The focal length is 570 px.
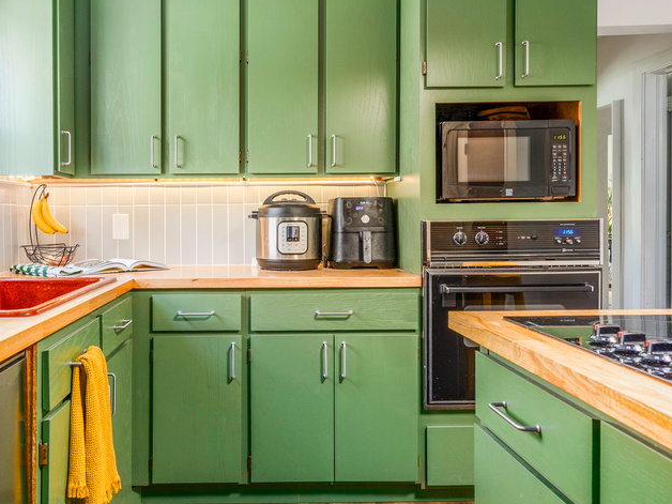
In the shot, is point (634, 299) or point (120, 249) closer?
point (120, 249)

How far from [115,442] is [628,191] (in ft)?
11.7

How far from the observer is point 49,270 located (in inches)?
84.2

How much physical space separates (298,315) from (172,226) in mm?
925

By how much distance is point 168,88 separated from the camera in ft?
7.97

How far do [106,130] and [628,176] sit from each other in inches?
131

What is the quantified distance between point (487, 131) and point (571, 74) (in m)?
0.40

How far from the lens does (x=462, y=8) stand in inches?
89.8

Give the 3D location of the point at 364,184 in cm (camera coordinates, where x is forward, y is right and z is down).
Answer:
(287, 13, -34)

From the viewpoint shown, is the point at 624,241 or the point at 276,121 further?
the point at 624,241

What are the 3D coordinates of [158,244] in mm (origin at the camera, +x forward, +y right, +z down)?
(2765, -883, -38)

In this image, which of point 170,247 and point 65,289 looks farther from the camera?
point 170,247

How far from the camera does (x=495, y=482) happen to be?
1.27 m

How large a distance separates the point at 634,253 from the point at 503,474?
3119 millimetres

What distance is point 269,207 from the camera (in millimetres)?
2455

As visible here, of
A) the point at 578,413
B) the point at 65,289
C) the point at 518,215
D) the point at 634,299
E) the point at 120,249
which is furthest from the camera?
the point at 634,299

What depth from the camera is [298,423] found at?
2255 millimetres

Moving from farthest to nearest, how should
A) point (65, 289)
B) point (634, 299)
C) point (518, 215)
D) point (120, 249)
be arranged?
point (634, 299)
point (120, 249)
point (518, 215)
point (65, 289)

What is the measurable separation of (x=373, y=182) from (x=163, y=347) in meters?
1.31

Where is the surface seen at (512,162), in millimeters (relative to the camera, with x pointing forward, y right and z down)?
(2329, 683, -356)

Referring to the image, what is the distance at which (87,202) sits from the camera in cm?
270

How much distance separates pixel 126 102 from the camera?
7.89 ft

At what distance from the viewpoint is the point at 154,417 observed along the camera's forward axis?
2.18 m
